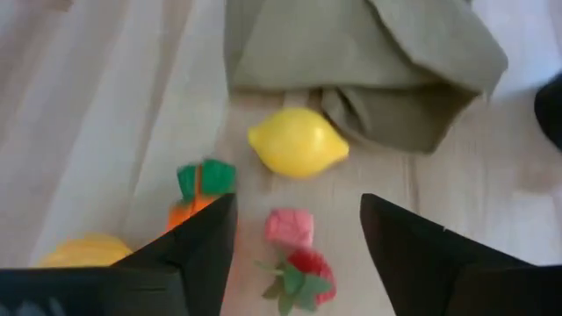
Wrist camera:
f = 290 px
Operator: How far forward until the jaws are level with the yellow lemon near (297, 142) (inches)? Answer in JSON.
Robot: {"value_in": 2.4}
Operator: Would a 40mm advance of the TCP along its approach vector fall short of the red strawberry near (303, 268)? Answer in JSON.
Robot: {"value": false}
